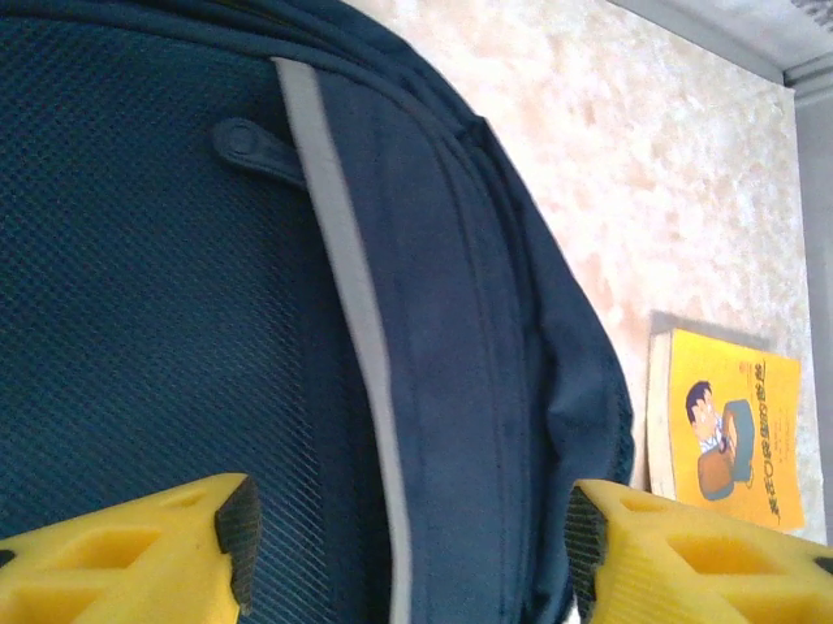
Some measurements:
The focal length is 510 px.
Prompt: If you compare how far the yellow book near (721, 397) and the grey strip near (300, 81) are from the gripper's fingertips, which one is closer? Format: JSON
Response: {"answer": "grey strip"}

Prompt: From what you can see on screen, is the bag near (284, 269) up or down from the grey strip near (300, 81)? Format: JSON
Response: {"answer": "down"}

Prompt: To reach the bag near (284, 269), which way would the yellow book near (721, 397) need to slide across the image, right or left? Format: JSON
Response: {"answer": "left"}

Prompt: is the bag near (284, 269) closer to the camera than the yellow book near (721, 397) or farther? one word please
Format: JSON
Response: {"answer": "closer"}

